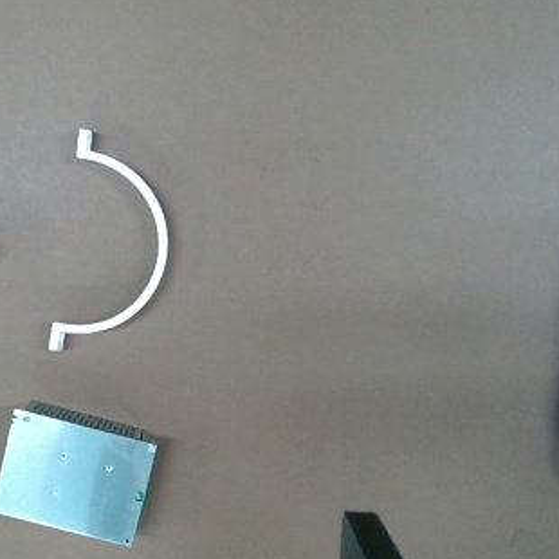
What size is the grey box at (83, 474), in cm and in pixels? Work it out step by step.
Real span ≈ 13.0 cm
Opposite edges: (4, 454), (146, 490)
Span in pixels = sqrt((146 - 4)^2 + (490 - 454)^2) = 146 px
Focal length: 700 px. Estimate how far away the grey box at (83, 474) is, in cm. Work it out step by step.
Depth = focal length * real span / span in pixels = 700 * 13.0 / 146 = 62.3 cm
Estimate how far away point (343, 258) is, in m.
0.630
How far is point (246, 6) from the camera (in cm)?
61.3
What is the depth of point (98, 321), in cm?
64.4
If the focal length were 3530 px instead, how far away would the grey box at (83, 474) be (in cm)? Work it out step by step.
Depth = focal length * real span / span in pixels = 3530 * 13.0 / 146 = 314.3 cm
